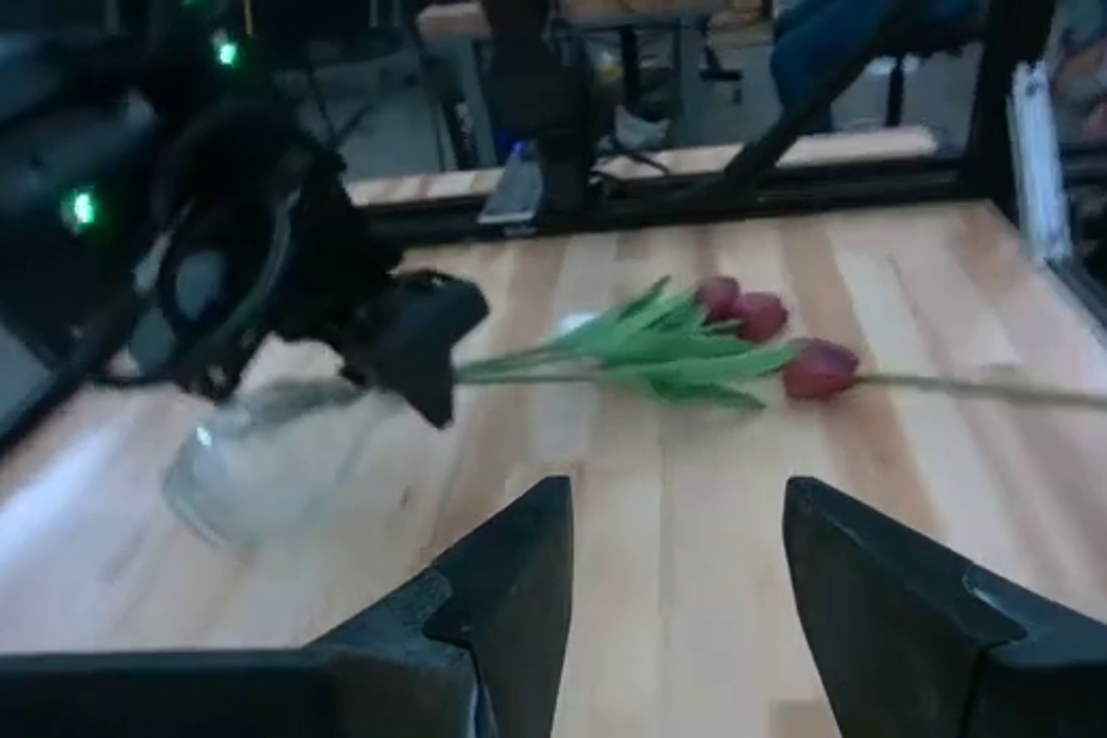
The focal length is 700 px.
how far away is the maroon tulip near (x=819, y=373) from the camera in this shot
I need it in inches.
16.3

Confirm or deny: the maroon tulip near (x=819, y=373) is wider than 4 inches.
nope

